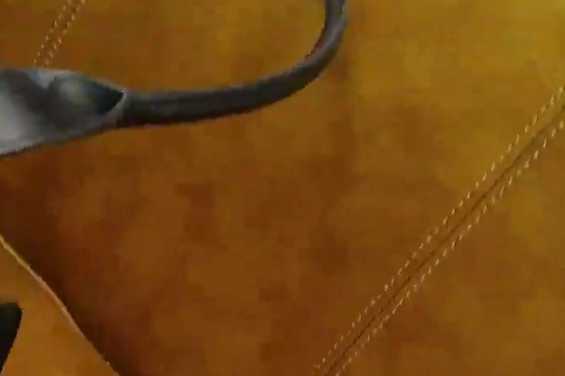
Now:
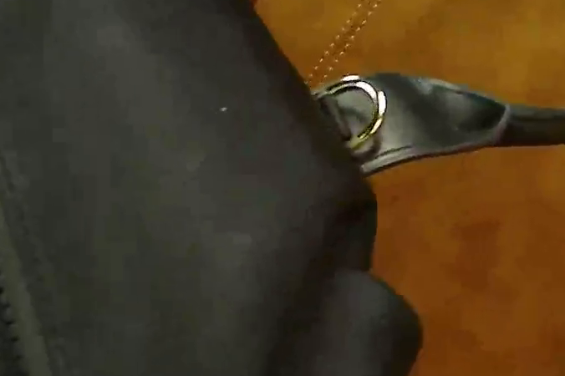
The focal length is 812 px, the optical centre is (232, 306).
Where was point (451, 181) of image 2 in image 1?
[168, 148]
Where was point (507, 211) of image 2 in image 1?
[224, 167]
